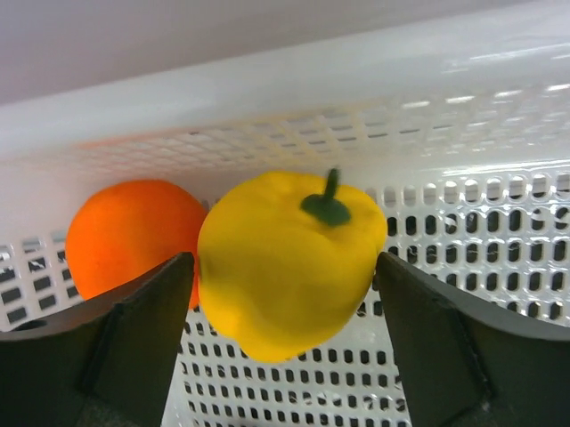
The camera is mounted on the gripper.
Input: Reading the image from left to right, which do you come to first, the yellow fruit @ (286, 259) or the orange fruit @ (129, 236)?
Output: the orange fruit
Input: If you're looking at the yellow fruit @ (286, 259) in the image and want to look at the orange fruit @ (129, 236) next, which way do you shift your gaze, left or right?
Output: left
